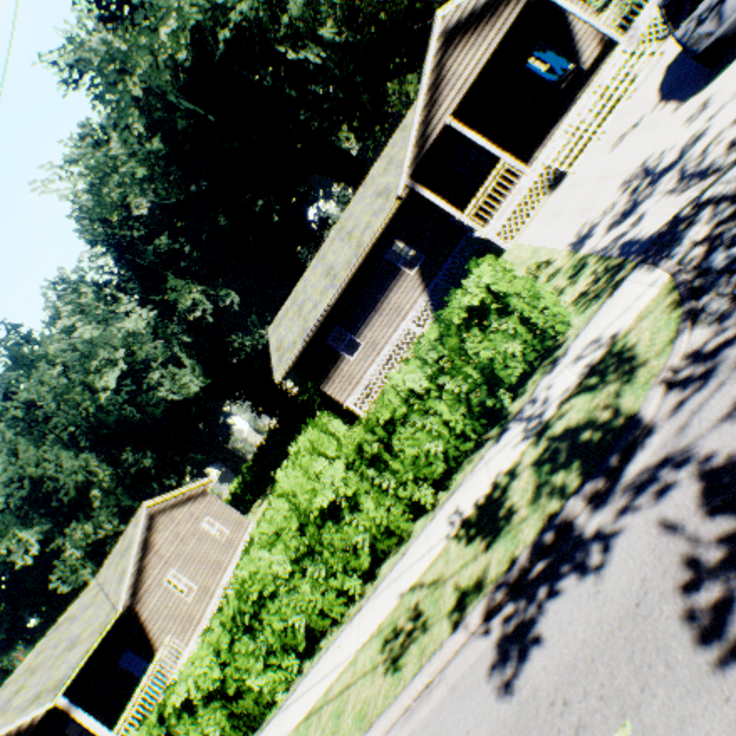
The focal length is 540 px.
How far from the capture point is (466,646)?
24.6 feet

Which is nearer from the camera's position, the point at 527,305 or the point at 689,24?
the point at 527,305

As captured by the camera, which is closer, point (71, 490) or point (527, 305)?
point (527, 305)

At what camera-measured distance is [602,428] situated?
740 cm

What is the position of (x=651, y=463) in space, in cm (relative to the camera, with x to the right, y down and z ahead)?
(305, 100, 637)

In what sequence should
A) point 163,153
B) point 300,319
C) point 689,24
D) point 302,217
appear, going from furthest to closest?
point 302,217
point 163,153
point 300,319
point 689,24

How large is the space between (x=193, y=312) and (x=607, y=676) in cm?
3591

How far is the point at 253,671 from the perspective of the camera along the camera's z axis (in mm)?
12296

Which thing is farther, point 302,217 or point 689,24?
point 302,217

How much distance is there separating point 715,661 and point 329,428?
22.2m

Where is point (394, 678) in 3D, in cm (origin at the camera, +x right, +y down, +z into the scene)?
(33, 445, 842)

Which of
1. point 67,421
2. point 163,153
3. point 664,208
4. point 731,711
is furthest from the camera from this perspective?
point 67,421

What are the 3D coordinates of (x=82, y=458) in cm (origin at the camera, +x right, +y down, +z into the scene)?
(-3277, 1022, 5975)

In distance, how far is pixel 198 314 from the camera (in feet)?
118

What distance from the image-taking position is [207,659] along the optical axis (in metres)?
12.0

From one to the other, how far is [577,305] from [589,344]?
6.40 feet

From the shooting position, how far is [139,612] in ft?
78.8

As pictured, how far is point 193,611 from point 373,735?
20.6 meters

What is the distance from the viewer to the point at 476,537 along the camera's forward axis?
871 cm

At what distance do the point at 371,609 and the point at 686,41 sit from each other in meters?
13.3

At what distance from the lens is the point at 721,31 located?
10792 mm

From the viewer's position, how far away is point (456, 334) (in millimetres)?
11441

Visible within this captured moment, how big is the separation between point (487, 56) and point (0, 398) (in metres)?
65.5
